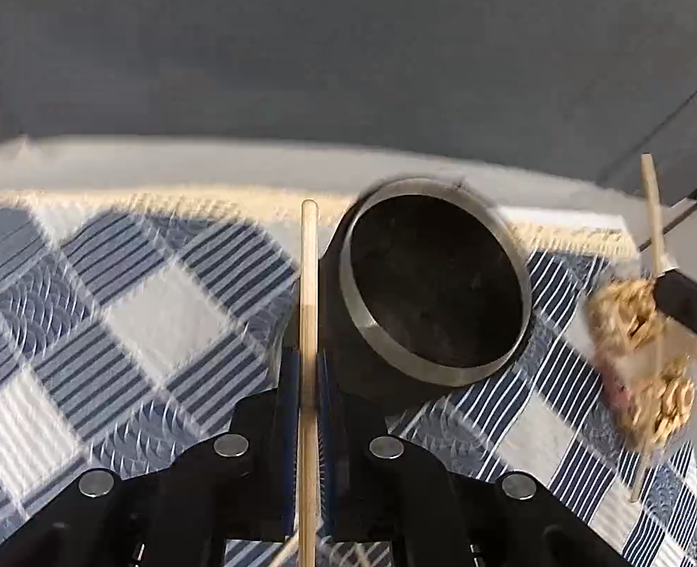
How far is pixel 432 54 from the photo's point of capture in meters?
0.31

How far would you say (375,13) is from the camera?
266 mm

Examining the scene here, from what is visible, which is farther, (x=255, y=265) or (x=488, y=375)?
(x=255, y=265)

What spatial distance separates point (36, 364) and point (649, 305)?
58.2cm

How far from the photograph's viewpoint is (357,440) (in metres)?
0.08

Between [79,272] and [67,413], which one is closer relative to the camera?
[67,413]

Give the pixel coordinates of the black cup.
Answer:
(435, 291)

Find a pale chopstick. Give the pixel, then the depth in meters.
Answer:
(307, 284), 0.134 meters

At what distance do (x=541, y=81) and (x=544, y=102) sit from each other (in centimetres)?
3.1

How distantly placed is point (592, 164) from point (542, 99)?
0.17 meters

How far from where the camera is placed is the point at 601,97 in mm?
360

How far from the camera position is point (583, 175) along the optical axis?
0.49m

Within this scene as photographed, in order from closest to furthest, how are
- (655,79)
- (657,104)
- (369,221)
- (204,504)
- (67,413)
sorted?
1. (204,504)
2. (369,221)
3. (67,413)
4. (655,79)
5. (657,104)

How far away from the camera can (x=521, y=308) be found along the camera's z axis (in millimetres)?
201

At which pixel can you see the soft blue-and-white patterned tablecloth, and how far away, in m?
[138,319], 0.293 m

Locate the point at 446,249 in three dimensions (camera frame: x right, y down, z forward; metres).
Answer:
(0.054, -0.018, 0.233)

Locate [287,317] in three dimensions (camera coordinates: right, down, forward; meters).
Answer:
(-0.046, 0.026, 0.330)

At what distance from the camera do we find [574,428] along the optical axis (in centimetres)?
36.4

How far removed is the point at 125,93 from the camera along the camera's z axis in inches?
11.64

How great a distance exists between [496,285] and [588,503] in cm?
29.4
